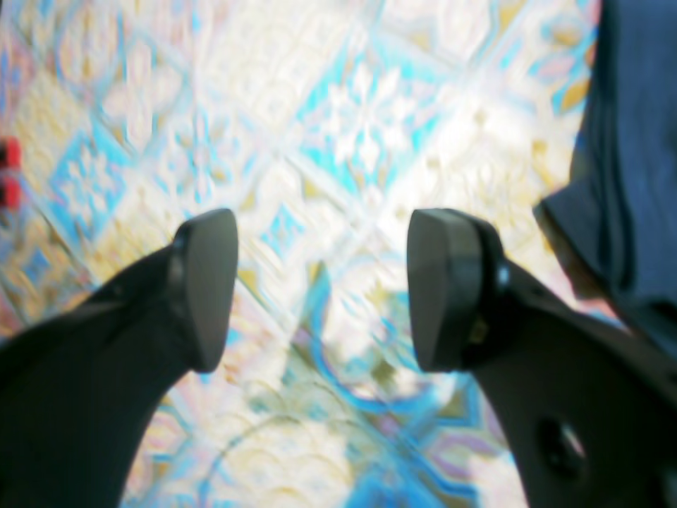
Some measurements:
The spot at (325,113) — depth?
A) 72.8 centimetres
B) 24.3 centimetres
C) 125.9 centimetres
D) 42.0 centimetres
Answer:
B) 24.3 centimetres
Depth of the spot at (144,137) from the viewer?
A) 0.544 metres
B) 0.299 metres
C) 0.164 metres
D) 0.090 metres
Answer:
B) 0.299 metres
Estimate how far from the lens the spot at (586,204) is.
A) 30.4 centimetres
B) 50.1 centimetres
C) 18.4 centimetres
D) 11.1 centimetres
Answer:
C) 18.4 centimetres
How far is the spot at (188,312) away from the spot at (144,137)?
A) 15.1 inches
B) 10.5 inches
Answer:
B) 10.5 inches
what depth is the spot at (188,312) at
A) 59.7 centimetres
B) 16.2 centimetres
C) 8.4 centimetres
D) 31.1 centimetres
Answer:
C) 8.4 centimetres
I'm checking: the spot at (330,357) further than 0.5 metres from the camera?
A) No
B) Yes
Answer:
A) No
